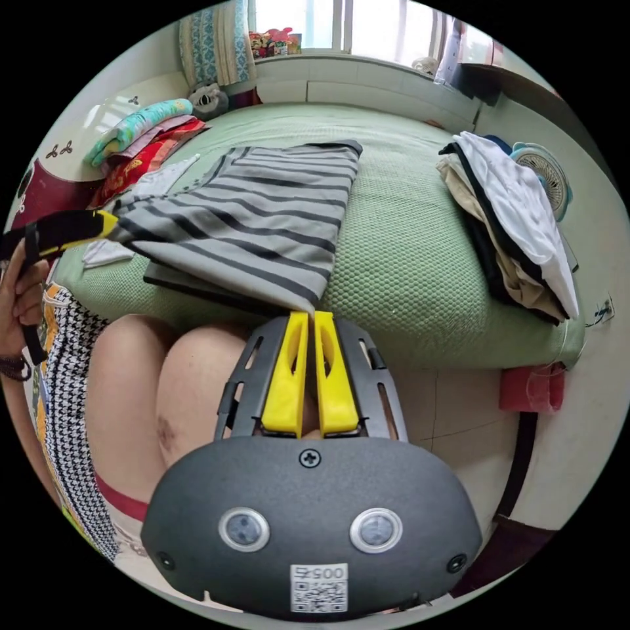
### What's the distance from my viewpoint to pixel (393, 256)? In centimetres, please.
23.3

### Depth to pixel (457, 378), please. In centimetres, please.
66.7

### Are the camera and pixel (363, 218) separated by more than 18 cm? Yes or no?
Yes.

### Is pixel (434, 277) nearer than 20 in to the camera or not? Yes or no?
Yes.

